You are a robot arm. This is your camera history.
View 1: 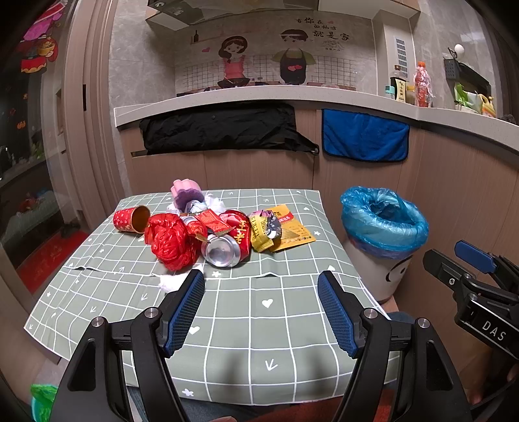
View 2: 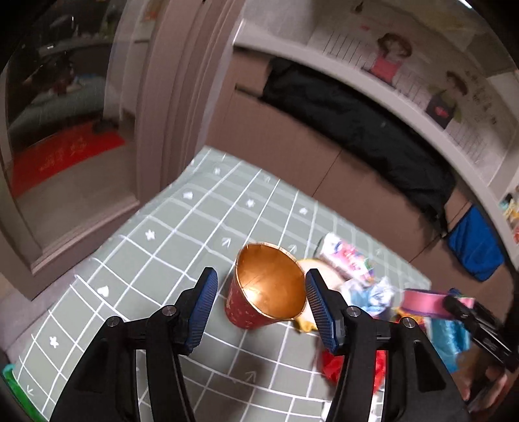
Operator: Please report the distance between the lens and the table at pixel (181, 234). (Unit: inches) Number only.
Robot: 9.9
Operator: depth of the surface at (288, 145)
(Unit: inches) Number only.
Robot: 24.4
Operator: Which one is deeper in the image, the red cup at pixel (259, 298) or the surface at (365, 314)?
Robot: red cup at pixel (259, 298)
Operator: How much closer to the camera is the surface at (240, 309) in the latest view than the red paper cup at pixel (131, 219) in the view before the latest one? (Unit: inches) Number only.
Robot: 8.3
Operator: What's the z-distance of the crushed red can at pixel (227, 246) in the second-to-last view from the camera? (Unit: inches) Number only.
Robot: 12.0
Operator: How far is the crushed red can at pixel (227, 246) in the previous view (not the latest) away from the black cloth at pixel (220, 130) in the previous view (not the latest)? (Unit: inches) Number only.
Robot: 21.3
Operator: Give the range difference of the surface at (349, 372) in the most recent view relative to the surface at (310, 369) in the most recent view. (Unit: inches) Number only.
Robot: -5.4
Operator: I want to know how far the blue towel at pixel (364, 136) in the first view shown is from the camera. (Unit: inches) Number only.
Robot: 23.4
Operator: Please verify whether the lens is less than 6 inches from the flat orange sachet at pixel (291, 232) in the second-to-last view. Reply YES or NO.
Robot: NO
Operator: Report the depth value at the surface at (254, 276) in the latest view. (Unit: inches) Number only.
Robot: 8.0
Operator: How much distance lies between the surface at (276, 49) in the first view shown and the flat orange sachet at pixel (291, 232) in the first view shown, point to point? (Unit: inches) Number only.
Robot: 47.1
